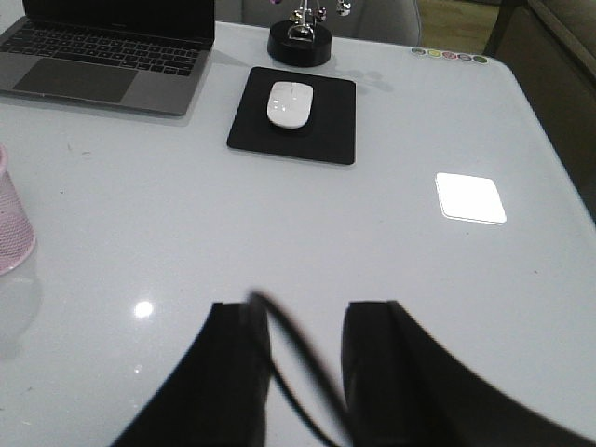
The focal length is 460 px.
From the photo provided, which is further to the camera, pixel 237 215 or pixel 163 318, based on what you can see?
pixel 237 215

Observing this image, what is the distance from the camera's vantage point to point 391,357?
0.305 ft

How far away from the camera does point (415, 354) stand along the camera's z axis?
8.6cm

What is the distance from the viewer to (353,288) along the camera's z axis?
445mm

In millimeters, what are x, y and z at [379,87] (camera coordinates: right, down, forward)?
(132, -196, 717)

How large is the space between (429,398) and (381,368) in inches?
0.71

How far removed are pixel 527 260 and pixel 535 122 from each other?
0.964ft

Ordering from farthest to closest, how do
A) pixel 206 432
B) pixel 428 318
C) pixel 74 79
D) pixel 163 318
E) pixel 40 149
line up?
pixel 74 79 → pixel 40 149 → pixel 428 318 → pixel 163 318 → pixel 206 432

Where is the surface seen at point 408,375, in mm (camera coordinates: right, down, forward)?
(21, 30, 86)

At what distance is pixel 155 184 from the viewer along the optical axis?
20.25 inches

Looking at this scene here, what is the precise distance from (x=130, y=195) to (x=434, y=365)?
46.6 cm

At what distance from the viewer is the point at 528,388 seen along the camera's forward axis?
1.287 feet

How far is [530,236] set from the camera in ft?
1.711

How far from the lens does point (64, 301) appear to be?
40.2 centimetres

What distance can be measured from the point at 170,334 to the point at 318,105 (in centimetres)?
39.6

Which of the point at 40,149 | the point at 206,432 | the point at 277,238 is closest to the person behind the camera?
the point at 206,432

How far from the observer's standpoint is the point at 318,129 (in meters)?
0.618

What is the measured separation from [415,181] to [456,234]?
90mm

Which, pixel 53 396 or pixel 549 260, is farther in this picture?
pixel 549 260

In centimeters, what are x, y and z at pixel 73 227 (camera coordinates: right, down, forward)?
(-22.1, 1.5, 45.9)

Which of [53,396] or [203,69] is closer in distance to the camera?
[53,396]

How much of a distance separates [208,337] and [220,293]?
1.102 feet

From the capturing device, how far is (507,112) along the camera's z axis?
704 millimetres
